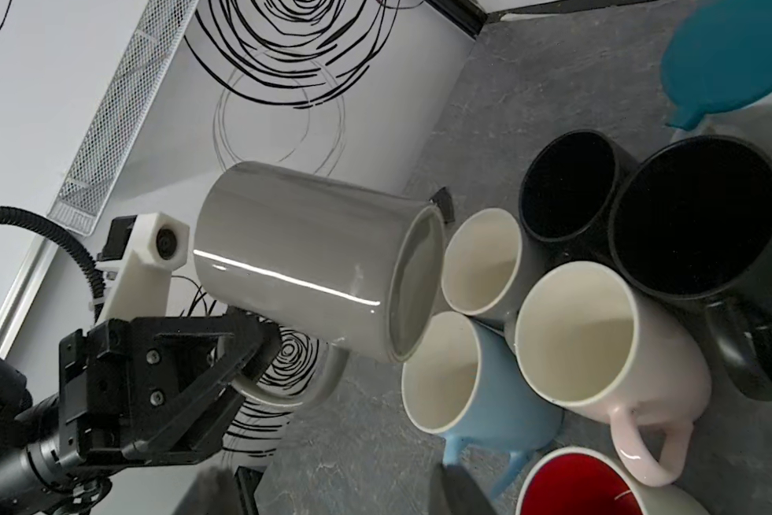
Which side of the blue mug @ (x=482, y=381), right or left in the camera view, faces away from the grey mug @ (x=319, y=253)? Right
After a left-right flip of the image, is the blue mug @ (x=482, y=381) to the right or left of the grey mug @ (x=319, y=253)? Left
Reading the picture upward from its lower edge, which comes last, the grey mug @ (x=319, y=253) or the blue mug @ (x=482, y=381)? The grey mug
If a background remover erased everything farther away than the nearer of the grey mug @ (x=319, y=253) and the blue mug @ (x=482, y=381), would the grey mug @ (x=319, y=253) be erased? No
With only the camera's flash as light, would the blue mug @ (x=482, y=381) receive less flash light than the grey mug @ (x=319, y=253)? Yes
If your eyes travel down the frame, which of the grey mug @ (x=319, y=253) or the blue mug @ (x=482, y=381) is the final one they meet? The blue mug
